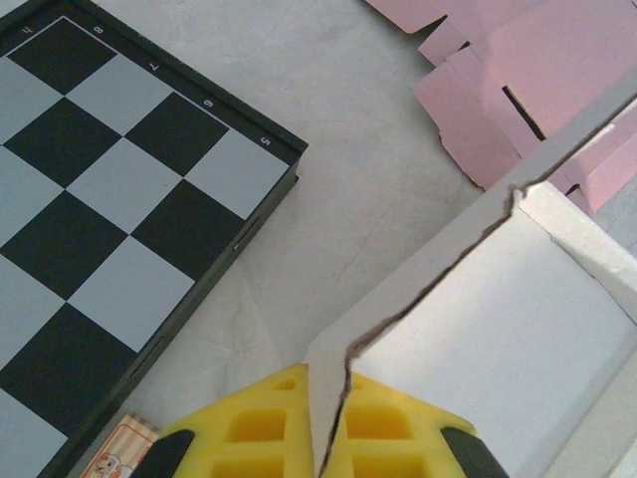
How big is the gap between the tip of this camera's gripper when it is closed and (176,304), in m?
0.11

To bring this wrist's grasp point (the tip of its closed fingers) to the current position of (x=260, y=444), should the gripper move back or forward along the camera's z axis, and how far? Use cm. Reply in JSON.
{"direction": "back", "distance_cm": 3.3}

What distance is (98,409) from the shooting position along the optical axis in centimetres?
16.3

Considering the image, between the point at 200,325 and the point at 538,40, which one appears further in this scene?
the point at 538,40

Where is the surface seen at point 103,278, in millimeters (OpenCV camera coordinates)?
(-96, 17, 178)

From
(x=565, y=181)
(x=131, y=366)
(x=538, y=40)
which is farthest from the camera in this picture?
(x=538, y=40)

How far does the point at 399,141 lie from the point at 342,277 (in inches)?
4.47

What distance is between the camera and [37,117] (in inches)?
7.86

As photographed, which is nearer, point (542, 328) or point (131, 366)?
point (131, 366)

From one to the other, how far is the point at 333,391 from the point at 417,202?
214 millimetres

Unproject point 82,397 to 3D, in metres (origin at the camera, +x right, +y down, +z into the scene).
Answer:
(-0.096, 0.065, 0.160)

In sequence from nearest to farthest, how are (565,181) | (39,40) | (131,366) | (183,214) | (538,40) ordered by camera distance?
(131,366) → (183,214) → (39,40) → (565,181) → (538,40)

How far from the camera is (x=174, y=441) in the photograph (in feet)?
0.20

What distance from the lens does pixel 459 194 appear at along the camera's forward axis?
0.28 meters

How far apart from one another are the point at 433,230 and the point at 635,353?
0.15 meters

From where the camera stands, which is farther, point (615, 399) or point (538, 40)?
point (538, 40)

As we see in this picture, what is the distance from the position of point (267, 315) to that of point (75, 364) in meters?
0.10

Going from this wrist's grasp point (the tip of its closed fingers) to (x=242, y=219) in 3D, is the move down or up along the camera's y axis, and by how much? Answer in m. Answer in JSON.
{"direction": "up", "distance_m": 0.046}

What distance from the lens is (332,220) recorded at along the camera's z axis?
0.25 m

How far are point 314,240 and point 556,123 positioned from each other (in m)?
0.21

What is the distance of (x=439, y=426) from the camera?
0.06 m

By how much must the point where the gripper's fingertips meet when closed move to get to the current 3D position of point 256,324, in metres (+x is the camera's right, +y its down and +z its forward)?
(-0.033, 0.013, 0.130)

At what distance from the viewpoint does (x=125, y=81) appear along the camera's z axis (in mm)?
216

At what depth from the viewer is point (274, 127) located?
220 millimetres

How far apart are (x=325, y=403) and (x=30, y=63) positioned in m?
0.24

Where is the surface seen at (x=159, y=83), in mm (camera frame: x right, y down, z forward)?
(-87, -89, 220)

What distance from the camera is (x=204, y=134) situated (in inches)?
8.40
